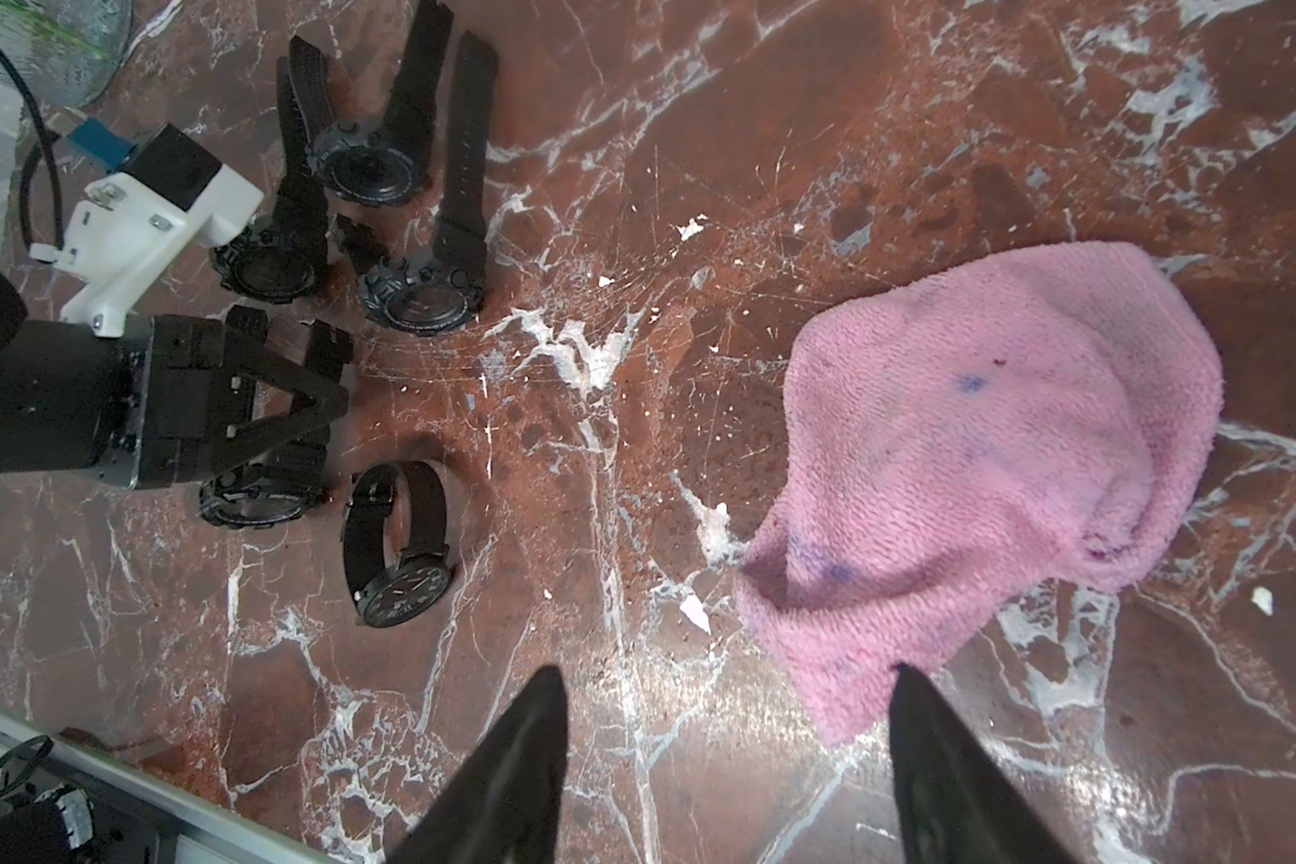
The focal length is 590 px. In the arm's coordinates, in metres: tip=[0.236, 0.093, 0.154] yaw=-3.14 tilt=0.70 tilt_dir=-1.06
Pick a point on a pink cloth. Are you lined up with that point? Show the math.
Pink cloth: at (992, 444)
Going straight down, the gripper lands at: (845, 568)
Error right in the image ≈ 0.045 m
Error up in the image ≈ 0.038 m
Image right, in the arm's axes = (cos(yaw), sin(yaw)) = (cos(-3.14), sin(-3.14)) = (-1.000, -0.002)
Image up, in the arm's axes = (-sin(yaw), cos(yaw)) = (0.002, -1.000)
Move = error right · image right + error up · image up = 0.045 · (-1.000, -0.002) + 0.038 · (0.002, -1.000) = (-0.045, -0.038) m
New position = tip + move = (0.236, 0.093) + (-0.045, -0.038) = (0.191, 0.055) m
Length of the move = √((-0.045)² + (-0.038)²) = 0.059 m
Lined up (within 0.02 m)? 0.059 ≥ 0.02, so no
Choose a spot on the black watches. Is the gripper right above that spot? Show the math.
Black watches: at (412, 299)
Going straight down, the gripper lands at: (845, 568)
Error right in the image ≈ -0.211 m
Error up in the image ≈ 0.100 m
Image right, in the arm's axes = (cos(yaw), sin(yaw)) = (cos(-3.14), sin(-3.14)) = (-1.000, -0.002)
Image up, in the arm's axes = (-sin(yaw), cos(yaw)) = (0.002, -1.000)
Move = error right · image right + error up · image up = -0.211 · (-1.000, -0.002) + 0.100 · (0.002, -1.000) = (0.211, -0.100) m
New position = tip + move = (0.236, 0.093) + (0.211, -0.100) = (0.447, -0.007) m
Length of the move = √(0.211² + (-0.100)²) = 0.233 m
Lined up (within 0.02 m)? 0.233 ≥ 0.02, so no
